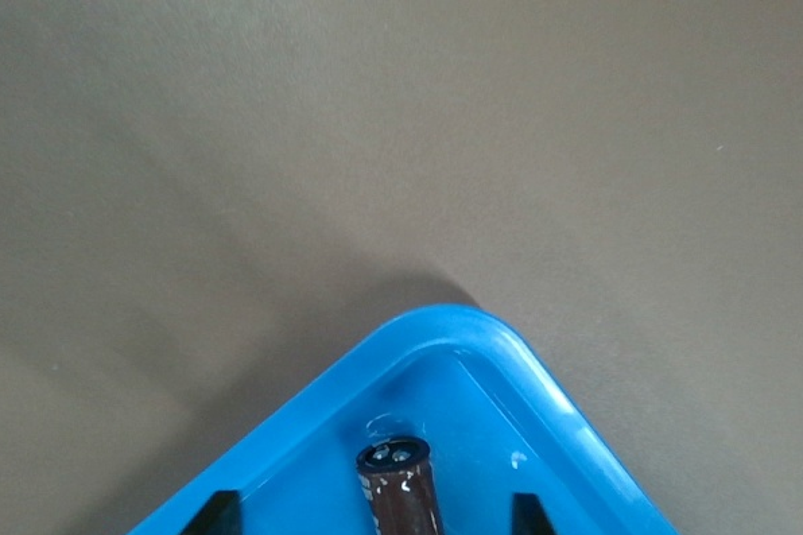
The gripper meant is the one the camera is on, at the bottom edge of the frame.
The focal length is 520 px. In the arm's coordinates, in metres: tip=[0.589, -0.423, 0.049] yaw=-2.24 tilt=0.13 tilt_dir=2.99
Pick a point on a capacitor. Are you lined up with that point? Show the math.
Capacitor: at (407, 524)
Where the gripper would land: (375, 489)
Gap right in the image: about 0.011 m
Gap up in the image: about -0.016 m
Image right, in the arm's axes = (cos(yaw), sin(yaw)) = (cos(-2.24), sin(-2.24)) = (-0.620, -0.784)
Image up, in the arm's axes = (-sin(yaw), cos(yaw)) = (0.784, -0.620)
Move = gap right * image right + gap up * image up = 0.011 * (-0.620, -0.784) + (-0.016) * (0.784, -0.620) = (-0.019, 0.001) m
Target = tip + move = (0.589, -0.423) + (-0.019, 0.001) = (0.570, -0.422) m
Distance to move = sqrt((-0.019)^2 + 0.001^2) = 0.019 m
Lined up (within 0.02 m)? 0.019 < 0.02, so yes
